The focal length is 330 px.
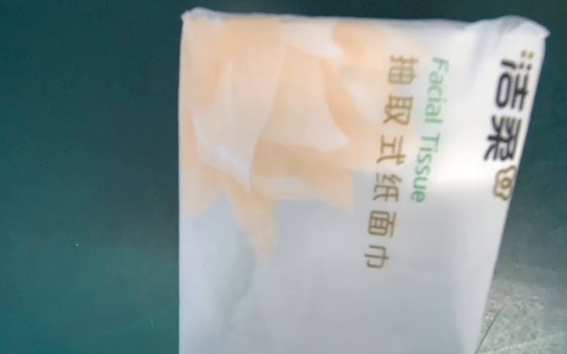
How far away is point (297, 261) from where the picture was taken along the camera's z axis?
0.283 feet

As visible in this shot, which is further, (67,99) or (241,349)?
(67,99)

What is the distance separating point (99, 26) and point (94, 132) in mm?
42

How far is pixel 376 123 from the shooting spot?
75 millimetres

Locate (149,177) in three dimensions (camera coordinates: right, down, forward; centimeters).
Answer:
(-6.0, 0.1, 15.1)

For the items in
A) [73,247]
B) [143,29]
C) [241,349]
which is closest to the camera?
[241,349]

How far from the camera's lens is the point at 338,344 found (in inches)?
3.45

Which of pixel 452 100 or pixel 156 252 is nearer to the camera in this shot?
pixel 452 100

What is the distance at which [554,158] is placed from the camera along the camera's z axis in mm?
115

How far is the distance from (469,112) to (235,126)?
0.053 meters

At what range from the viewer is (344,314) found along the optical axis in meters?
0.086

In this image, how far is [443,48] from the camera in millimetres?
69

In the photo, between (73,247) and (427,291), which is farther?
(73,247)

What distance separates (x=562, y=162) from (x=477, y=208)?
6.6cm

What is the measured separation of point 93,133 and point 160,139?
33mm

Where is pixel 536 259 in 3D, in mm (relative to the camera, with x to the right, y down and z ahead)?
(95, 29, 121)

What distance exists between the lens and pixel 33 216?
0.551ft

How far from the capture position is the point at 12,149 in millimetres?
164

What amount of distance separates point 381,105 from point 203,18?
0.149 ft

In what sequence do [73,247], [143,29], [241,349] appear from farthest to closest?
1. [73,247]
2. [143,29]
3. [241,349]

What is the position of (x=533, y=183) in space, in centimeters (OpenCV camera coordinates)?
(9.0, 0.3, 11.8)

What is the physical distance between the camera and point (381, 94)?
73 millimetres

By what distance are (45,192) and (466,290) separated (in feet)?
0.597
